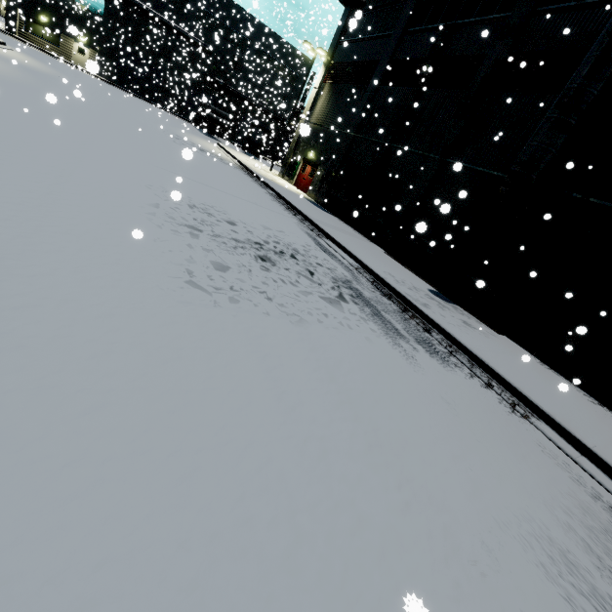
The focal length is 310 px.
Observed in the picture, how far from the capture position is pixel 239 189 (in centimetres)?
1430

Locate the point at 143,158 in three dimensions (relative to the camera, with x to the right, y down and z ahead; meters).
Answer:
(-5.71, -5.20, 11.03)

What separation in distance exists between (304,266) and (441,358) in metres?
4.02

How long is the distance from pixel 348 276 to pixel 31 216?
7.32m

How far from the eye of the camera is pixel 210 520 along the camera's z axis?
2.13 m

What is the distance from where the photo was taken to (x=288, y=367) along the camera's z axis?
4.07 metres

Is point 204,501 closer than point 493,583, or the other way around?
point 204,501

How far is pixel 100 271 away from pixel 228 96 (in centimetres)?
5119

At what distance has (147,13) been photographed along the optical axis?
36383mm

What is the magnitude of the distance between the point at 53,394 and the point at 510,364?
9.27m

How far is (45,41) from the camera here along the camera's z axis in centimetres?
3518

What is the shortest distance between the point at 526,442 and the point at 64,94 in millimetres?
22852

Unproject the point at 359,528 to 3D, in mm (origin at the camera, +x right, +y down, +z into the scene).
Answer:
(443, 1836, 2575)

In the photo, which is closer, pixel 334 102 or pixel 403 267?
pixel 403 267

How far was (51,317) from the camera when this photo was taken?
303 cm

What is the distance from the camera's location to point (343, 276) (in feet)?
30.4

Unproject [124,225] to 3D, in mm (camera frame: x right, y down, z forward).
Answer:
(-3221, -1423, 5550)

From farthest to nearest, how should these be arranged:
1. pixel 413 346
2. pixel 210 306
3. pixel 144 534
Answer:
1. pixel 413 346
2. pixel 210 306
3. pixel 144 534

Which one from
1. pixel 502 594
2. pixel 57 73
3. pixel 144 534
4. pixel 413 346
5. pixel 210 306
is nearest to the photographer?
pixel 144 534

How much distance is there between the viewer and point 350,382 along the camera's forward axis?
4.42m

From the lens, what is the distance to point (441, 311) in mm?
9852

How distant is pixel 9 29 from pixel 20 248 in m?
50.3
